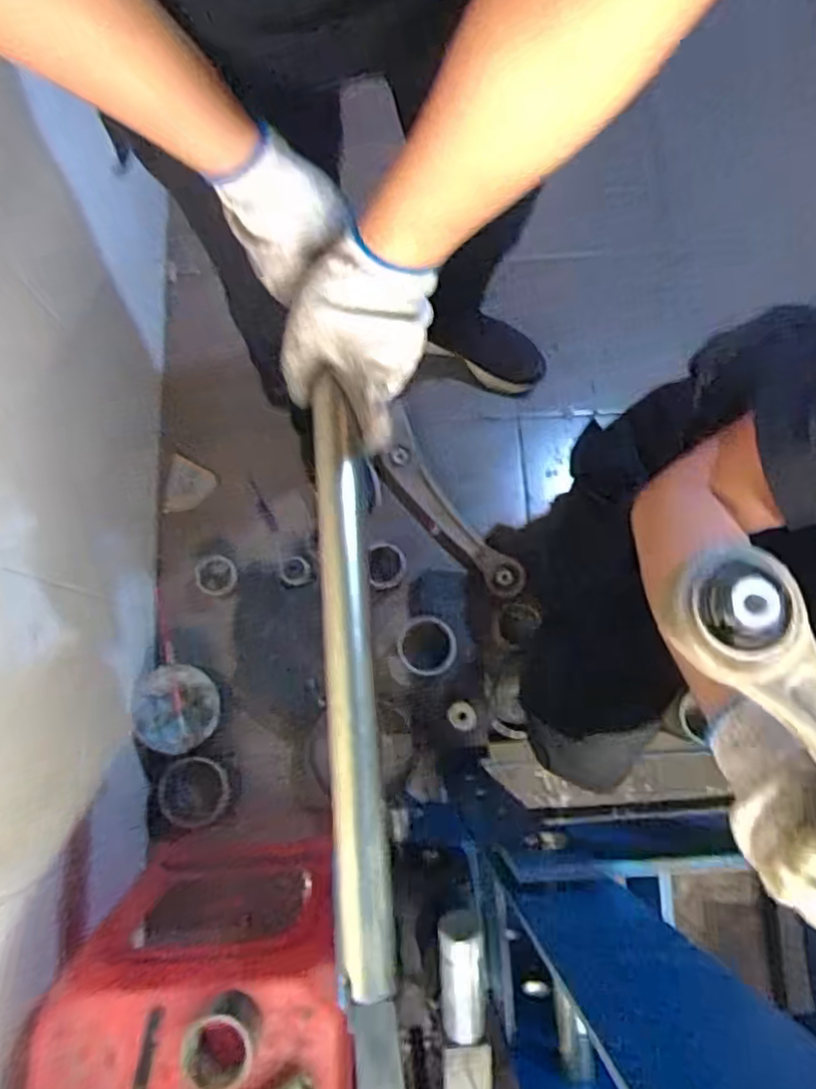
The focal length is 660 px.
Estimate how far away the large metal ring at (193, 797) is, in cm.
99.9
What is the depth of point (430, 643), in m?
1.021
